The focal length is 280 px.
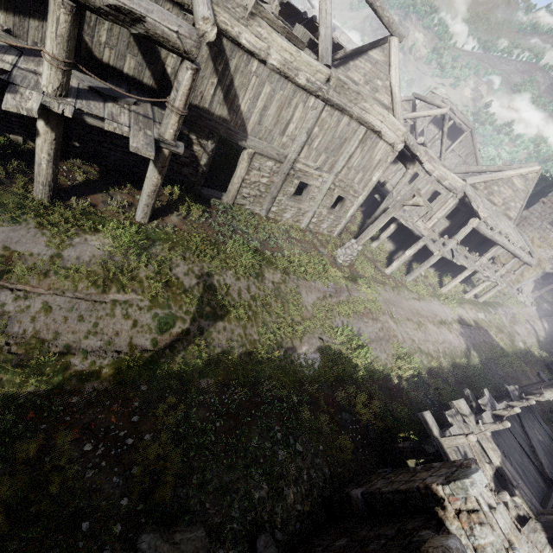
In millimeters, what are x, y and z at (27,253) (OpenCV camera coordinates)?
(-5413, -497, 6004)

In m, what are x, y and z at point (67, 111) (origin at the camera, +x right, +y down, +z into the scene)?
(-4.35, -3.43, 5.76)

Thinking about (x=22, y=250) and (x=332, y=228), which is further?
(x=332, y=228)

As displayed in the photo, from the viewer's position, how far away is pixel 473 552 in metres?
4.07

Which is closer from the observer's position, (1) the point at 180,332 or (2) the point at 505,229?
(1) the point at 180,332

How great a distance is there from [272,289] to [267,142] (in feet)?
18.1

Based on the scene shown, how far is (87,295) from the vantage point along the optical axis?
618cm

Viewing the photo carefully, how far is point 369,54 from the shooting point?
46.5 feet

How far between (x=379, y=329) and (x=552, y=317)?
36744mm

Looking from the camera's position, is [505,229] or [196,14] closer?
[196,14]

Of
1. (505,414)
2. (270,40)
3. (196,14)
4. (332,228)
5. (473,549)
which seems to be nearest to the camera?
(473,549)

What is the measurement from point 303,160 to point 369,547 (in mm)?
11371

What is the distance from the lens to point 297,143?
419 inches

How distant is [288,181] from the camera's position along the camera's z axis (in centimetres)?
1186

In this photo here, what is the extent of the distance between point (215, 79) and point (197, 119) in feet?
4.17

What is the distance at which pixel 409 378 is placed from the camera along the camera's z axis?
11367 mm

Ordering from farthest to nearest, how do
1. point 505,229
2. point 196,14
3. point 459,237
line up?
point 505,229 > point 459,237 > point 196,14

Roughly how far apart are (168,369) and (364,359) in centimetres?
699

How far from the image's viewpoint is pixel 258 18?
7.66m

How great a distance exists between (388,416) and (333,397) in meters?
2.09

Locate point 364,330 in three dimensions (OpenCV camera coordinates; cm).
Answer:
(358, 221, 1130)

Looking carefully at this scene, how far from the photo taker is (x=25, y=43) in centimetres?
644

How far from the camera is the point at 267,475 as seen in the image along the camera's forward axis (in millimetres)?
6020
